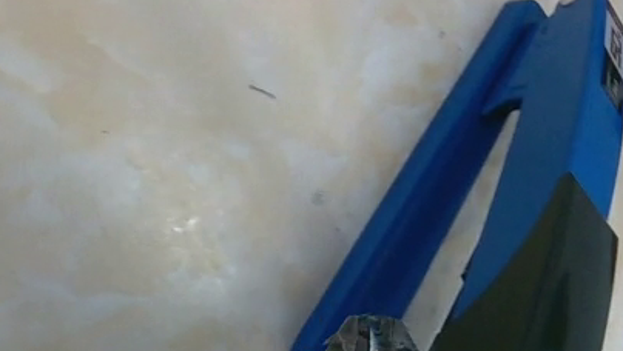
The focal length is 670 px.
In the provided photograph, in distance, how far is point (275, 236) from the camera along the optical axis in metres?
0.169

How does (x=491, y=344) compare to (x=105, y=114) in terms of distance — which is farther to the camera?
(x=105, y=114)

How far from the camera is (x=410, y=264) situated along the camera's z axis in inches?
7.41

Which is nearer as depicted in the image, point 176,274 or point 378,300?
point 176,274

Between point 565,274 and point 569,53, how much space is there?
0.076m

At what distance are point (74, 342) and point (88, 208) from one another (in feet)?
0.093

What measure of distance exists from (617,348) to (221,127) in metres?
0.182

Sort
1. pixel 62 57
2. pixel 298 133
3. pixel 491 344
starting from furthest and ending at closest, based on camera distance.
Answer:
pixel 298 133, pixel 62 57, pixel 491 344

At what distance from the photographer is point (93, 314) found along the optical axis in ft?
0.472

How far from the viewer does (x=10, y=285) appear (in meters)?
0.136

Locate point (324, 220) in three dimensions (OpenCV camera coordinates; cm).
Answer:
(0.4, 1.2, 17.8)

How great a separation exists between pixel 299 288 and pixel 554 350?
0.068 metres

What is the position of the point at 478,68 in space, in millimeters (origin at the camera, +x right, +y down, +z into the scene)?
(53, -33, 209)

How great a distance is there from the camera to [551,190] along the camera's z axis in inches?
5.85

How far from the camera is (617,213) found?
25.3cm

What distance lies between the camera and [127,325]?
148 mm

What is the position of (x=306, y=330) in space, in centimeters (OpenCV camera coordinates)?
(-0.1, 4.0, 17.1)

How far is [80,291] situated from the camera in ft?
0.469

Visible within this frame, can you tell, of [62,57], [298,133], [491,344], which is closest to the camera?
[491,344]

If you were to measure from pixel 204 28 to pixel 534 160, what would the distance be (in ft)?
0.279

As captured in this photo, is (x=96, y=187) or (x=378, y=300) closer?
(x=96, y=187)

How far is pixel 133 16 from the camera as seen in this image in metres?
0.156

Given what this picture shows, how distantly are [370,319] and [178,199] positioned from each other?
0.052 meters
